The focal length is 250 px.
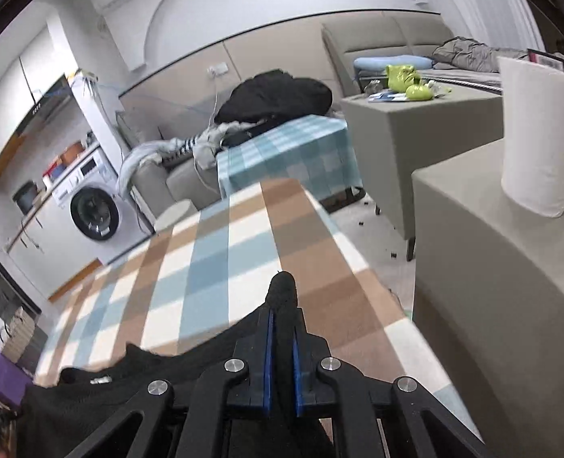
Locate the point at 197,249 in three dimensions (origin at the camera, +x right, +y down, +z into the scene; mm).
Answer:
(-136, 31, 381)

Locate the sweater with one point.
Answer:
(282, 296)

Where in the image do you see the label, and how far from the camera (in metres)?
(100,380), 0.204 metres

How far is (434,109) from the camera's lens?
467 millimetres

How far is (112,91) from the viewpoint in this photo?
1.711m

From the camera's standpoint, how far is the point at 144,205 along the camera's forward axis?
1.793 m

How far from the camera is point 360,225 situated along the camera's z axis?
1.009 meters

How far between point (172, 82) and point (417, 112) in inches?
98.82

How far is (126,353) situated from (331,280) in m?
0.260

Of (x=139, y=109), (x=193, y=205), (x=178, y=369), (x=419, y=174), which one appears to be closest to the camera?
(x=178, y=369)

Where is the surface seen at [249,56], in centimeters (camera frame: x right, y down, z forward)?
(-33.3, -190.5, 219.6)

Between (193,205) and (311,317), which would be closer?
(311,317)

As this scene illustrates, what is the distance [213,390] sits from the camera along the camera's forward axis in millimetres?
60

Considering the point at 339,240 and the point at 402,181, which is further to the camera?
the point at 402,181

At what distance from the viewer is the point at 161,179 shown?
163.9cm

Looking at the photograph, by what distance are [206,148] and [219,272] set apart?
144.0cm

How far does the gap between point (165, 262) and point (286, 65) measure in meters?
2.758

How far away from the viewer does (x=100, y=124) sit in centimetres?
149.7

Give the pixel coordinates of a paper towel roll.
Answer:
(538, 139)

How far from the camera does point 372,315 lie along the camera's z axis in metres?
0.185
